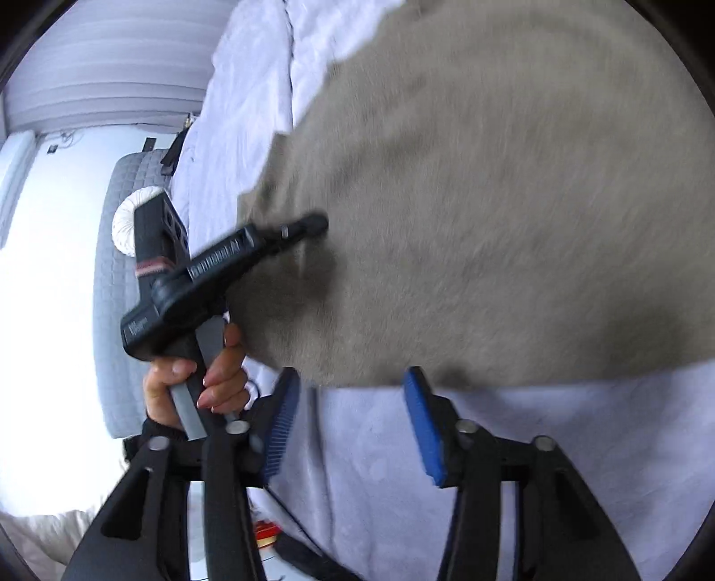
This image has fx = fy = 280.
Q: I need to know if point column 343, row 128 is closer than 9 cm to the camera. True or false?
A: false
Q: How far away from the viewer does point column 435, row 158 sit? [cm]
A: Close to 14.2 cm.
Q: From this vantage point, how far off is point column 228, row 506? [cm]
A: I'd say 4.5 cm.
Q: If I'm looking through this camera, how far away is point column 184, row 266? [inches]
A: The camera is 5.5 in from point column 184, row 266.
